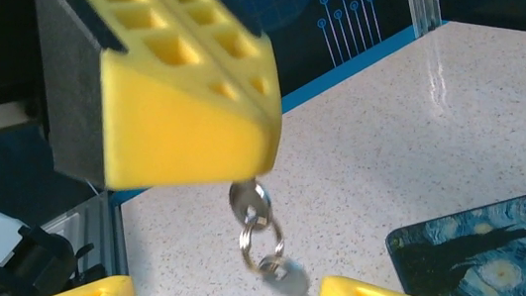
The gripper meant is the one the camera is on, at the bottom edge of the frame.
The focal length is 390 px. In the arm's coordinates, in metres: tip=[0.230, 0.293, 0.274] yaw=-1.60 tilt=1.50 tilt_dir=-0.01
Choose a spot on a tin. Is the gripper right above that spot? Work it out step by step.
Tin: at (476, 247)
Going straight down, the gripper lands: below the picture
Error right in the picture ~ 0.121 m
Error up in the picture ~ 0.141 m
Picture right, in the arm's axes = (cos(yaw), sin(yaw)) = (cos(-1.60), sin(-1.60)) = (-0.029, -1.000)
Picture up, in the arm's axes = (-sin(yaw), cos(yaw)) = (1.000, -0.029)
Move = error right * picture right + error up * picture up = 0.121 * (-0.029, -1.000) + 0.141 * (1.000, -0.029) = (0.137, -0.125) m
New position = tip + move = (0.230, 0.293) + (0.137, -0.125) = (0.367, 0.168) m
Length of the move = sqrt(0.137**2 + (-0.125)**2) = 0.185 m
Lined up (within 0.02 m)? 0.185 >= 0.02, so no
